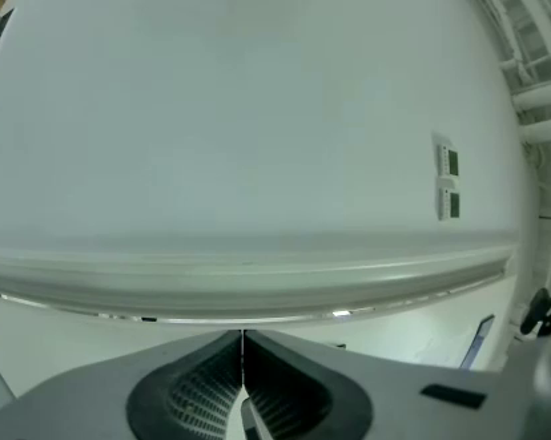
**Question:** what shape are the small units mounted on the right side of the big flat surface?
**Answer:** roughly rectangular

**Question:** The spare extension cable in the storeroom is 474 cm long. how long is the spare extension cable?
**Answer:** 474 cm

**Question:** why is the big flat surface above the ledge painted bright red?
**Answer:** it isn't red, it's whitish

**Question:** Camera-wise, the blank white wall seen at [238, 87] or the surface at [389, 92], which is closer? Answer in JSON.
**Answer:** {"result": "blank white wall seen at [238, 87]"}

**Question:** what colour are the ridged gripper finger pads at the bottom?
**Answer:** They're black or very dark grey.

